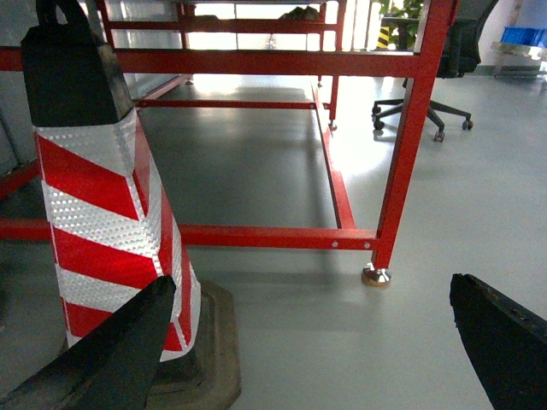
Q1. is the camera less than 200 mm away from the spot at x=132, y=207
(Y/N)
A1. N

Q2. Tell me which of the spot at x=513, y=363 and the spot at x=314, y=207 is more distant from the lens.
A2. the spot at x=314, y=207

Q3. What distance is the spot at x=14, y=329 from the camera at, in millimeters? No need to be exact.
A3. 785 mm

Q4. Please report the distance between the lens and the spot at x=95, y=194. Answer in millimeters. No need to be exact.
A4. 468 mm

